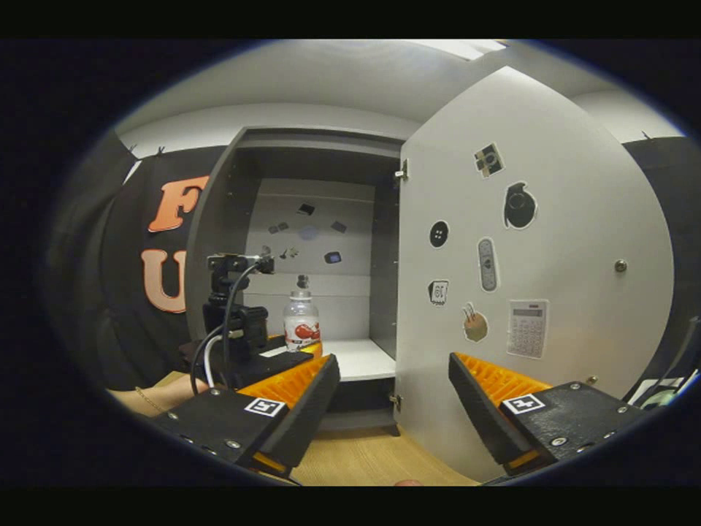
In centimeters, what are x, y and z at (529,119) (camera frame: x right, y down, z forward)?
(15.6, -15.8, 12.7)

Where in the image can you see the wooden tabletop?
(366,460)

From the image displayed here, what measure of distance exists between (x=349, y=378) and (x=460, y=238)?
360mm

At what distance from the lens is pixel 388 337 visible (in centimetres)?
51.4

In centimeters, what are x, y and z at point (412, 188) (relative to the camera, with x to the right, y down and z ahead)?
(11.0, -15.7, 39.9)

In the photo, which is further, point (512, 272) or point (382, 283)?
point (382, 283)

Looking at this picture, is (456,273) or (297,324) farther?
(297,324)

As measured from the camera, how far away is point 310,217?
0.732 metres

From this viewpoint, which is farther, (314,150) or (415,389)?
(314,150)

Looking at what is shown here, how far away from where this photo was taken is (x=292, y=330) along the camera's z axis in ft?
1.279

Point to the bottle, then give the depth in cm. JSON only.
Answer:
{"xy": [302, 321], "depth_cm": 39.5}

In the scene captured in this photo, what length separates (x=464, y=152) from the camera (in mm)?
236

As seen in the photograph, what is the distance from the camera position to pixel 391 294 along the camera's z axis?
0.494 m

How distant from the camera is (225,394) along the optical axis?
7.7 centimetres

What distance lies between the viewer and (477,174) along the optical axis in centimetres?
21.3

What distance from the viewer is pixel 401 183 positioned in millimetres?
463

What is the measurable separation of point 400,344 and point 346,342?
0.948ft

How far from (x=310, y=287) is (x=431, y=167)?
1.691 feet

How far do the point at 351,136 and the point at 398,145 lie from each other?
0.399ft
